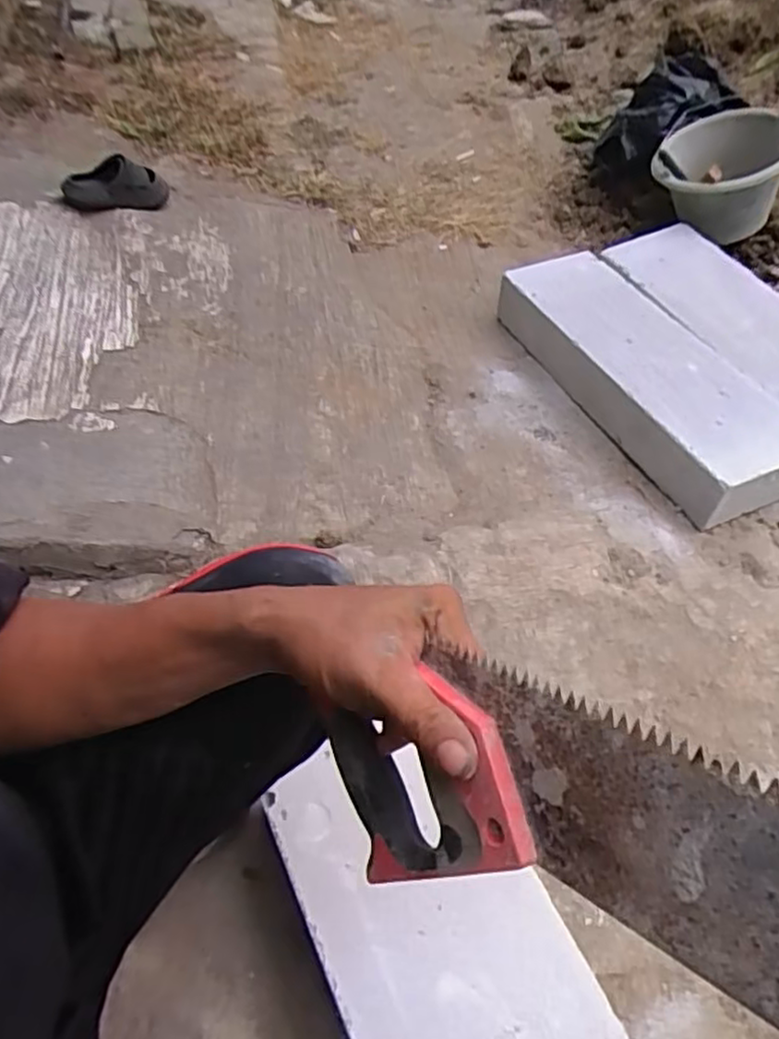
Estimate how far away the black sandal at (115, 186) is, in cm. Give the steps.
Edge pixels: (60, 190), (169, 187)
Physical span ≈ 19.3 cm
Span in the image = √((169 - 60)² + (190 - 187)²) = 109 px
Focal length ≈ 680 px
Distance from the camera = focal length × physical span / span in the image = 680 × 19.3 / 109 = 120.4 cm
